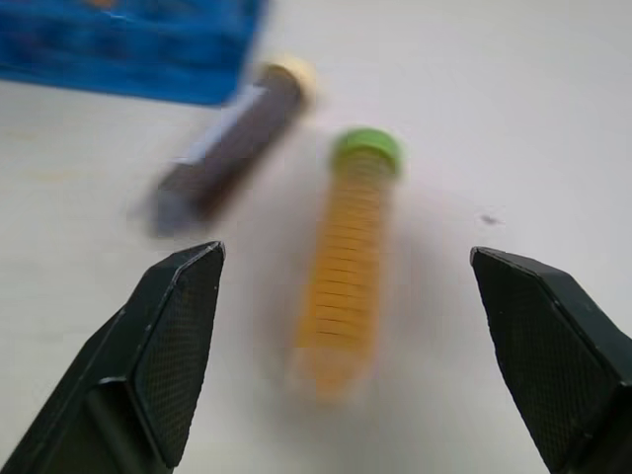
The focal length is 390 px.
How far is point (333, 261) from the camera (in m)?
0.148
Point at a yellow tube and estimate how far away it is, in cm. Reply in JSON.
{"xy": [334, 346], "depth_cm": 12.9}
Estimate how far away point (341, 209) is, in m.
0.164
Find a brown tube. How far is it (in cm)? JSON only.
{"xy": [200, 182], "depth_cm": 16.7}
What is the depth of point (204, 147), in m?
0.176
